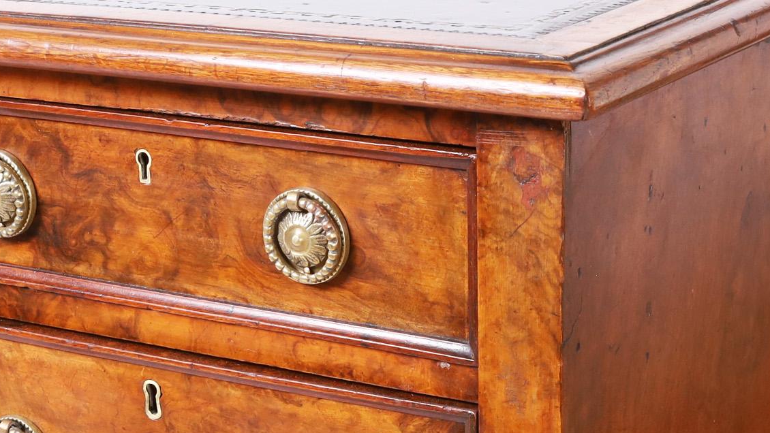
(1) In this image, is the brass ring at (305, 236) narrower than 0.1 feet?
Solution: no
